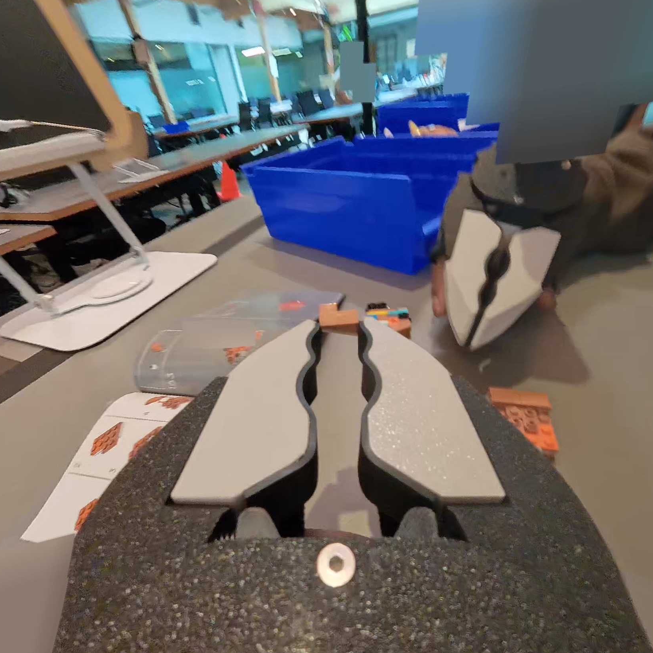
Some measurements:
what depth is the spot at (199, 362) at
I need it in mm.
It's about 235 millimetres away.
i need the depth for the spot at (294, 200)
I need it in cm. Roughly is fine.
Around 43 centimetres.
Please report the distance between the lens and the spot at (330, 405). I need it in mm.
Looks like 225 millimetres.
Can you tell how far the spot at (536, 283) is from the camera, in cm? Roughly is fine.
The depth is 20 centimetres.
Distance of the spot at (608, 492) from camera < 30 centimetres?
Yes
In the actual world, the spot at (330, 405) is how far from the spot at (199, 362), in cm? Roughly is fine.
Somewhere around 10 centimetres.
